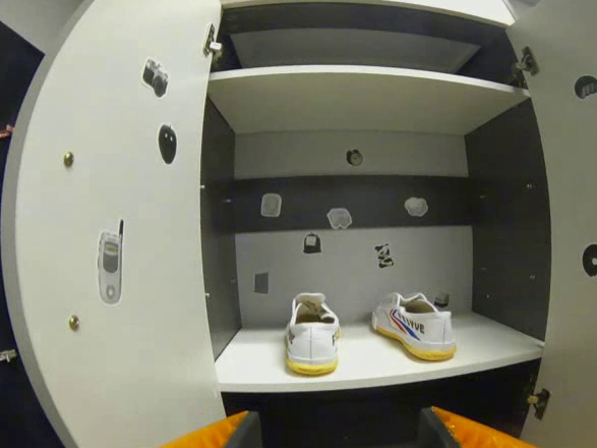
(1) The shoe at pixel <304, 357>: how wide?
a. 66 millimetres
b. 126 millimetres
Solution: a
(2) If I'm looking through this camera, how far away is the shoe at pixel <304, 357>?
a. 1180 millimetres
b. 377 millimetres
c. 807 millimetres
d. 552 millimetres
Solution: b
